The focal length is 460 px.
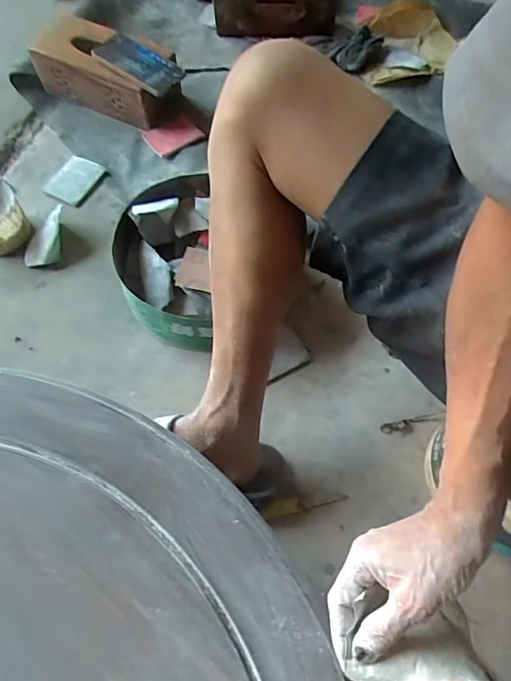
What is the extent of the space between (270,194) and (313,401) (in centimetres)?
34.0

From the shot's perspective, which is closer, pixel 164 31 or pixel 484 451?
pixel 484 451

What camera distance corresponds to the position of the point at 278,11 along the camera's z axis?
1015 mm

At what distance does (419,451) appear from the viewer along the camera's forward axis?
660mm

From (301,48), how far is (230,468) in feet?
1.51

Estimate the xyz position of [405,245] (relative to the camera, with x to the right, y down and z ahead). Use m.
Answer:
(0.131, -0.083, 0.405)

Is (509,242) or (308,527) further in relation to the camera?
(308,527)

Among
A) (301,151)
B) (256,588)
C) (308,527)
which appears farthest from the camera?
(308,527)

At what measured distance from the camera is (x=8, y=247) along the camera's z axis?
2.504ft

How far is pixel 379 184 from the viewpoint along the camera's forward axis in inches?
15.58

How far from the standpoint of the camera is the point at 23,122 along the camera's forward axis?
0.94 metres

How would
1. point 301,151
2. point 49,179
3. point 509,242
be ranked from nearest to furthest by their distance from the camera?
point 509,242
point 301,151
point 49,179

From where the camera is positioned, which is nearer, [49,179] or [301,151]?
[301,151]

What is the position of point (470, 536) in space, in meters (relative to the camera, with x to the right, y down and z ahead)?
(0.151, 0.138, 0.325)

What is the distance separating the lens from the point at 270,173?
1.447 ft

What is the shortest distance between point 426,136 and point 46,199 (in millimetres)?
677

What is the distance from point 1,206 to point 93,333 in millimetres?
281

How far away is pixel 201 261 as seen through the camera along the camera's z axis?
0.70 m

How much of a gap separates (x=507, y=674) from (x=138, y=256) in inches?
28.83

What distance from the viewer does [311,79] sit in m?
0.40

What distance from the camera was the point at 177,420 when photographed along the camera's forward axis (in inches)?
22.56

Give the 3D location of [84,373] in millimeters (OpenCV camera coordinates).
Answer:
(-250, 48, 678)

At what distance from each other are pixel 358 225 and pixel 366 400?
0.34 meters
